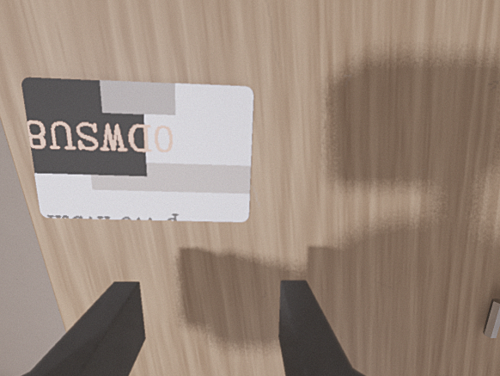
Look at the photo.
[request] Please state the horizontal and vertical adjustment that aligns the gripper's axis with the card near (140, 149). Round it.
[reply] 0.03 m left; 0.05 m up
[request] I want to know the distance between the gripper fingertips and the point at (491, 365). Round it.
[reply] 0.16 m
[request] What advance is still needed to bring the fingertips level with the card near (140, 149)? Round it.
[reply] 0.04 m
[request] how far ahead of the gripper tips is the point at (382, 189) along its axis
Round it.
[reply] 0.04 m
